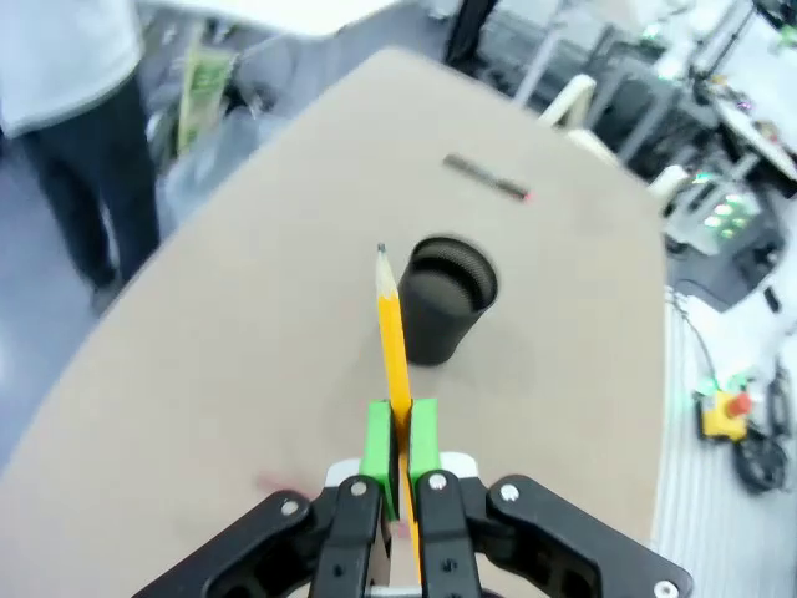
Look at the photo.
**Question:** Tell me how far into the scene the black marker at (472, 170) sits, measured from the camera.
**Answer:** The black marker at (472, 170) is at a depth of 61.8 centimetres.

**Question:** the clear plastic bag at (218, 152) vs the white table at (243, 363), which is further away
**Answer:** Of the clear plastic bag at (218, 152) and the white table at (243, 363), the one with the larger depth is the clear plastic bag.

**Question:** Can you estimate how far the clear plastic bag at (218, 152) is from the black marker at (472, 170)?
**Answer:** The estimated distance from the clear plastic bag at (218, 152) to the black marker at (472, 170) is 143.7 centimetres.

